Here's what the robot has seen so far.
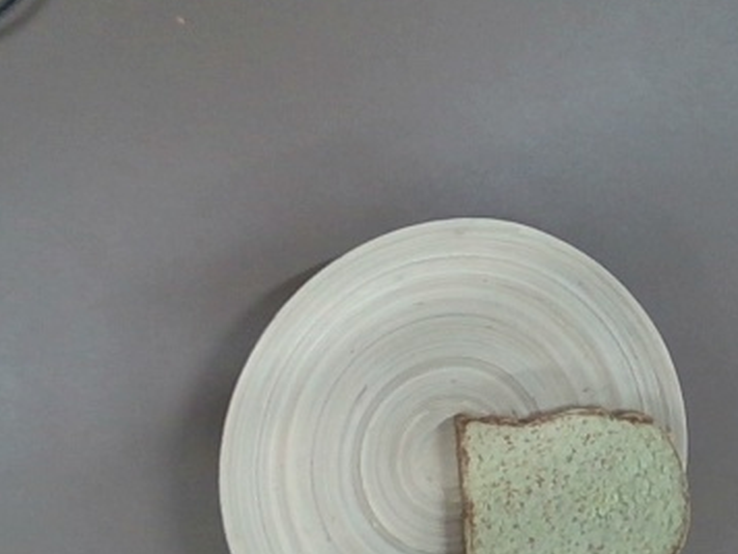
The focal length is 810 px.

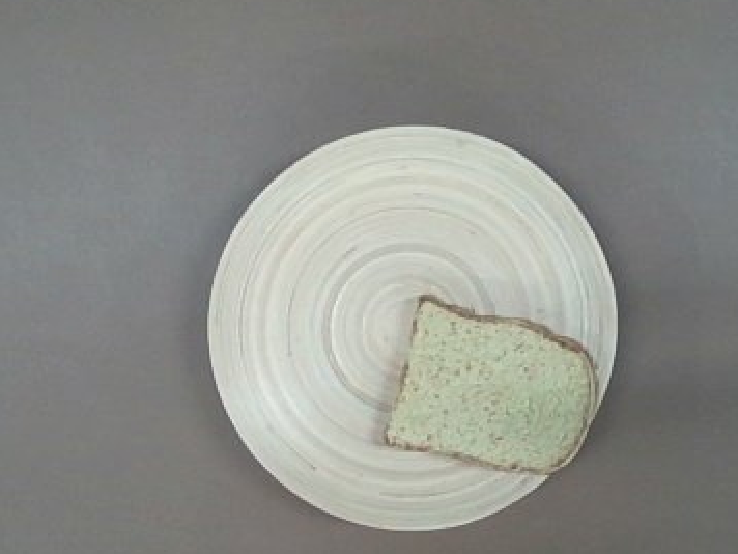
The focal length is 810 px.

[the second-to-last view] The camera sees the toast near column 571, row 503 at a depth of 500 mm.
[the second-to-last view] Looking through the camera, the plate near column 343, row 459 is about 491 mm away.
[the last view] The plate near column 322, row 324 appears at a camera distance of 620 mm.
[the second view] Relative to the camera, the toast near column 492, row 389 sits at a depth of 595 mm.
